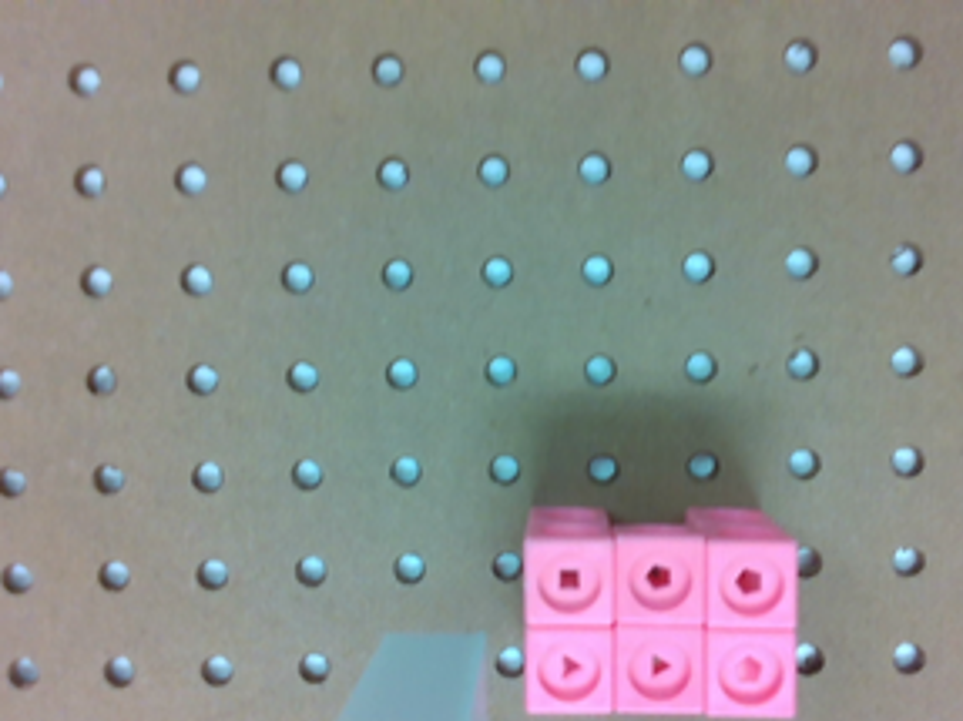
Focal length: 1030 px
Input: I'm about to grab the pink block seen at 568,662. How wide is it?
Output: 1.8 cm
